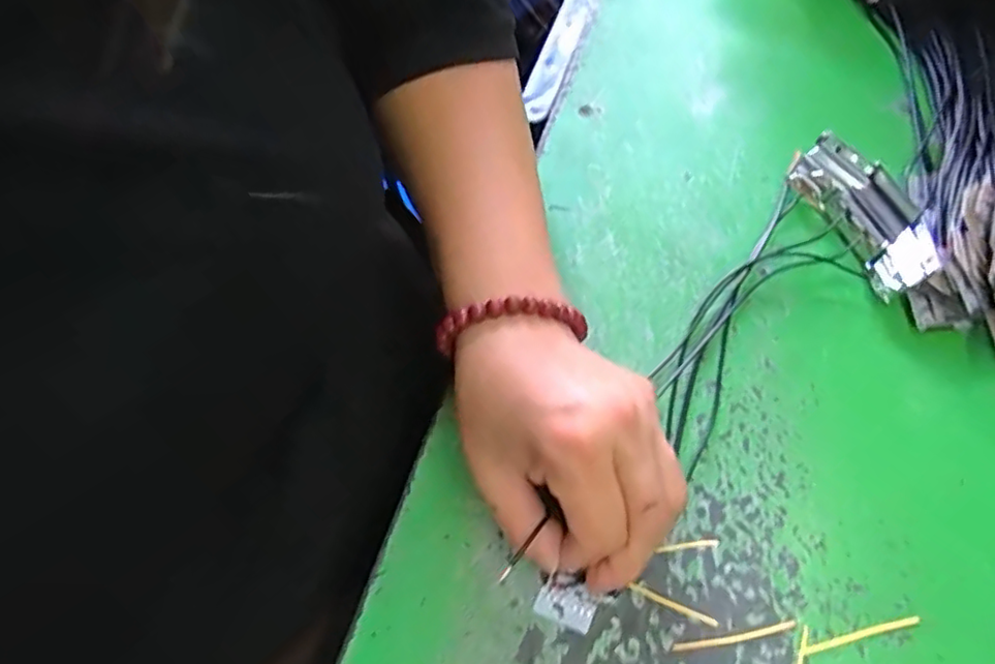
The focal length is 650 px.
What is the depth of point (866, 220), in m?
0.345
